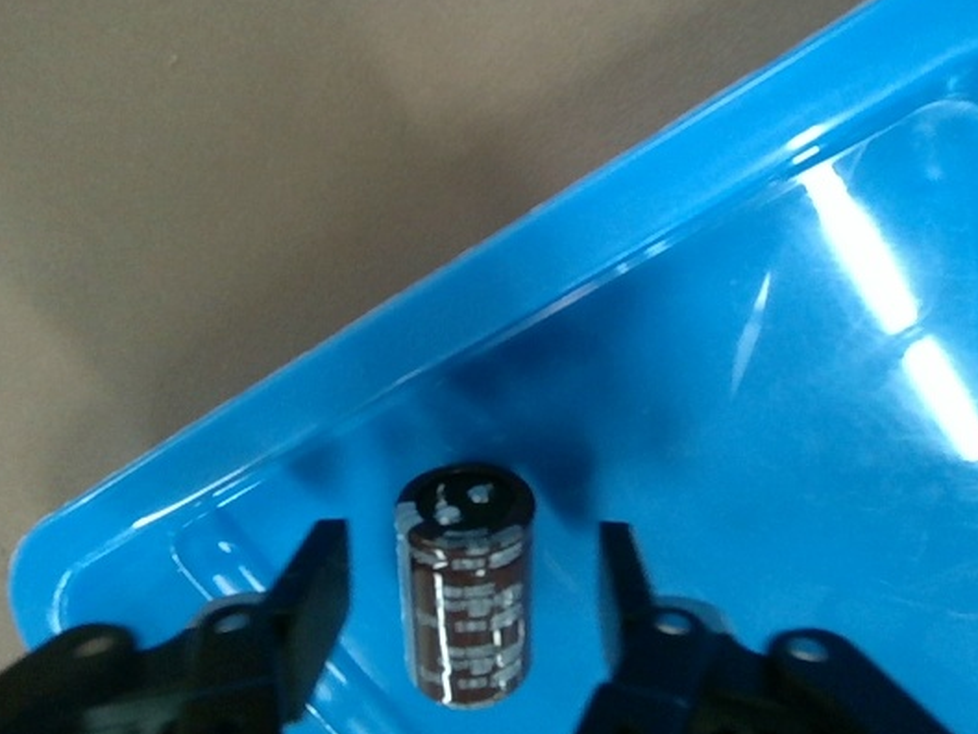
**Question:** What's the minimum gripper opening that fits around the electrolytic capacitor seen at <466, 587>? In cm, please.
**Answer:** 2.7 cm

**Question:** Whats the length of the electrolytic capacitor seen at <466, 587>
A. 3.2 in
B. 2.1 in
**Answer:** B

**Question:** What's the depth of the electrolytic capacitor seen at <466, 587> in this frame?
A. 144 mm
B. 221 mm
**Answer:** A

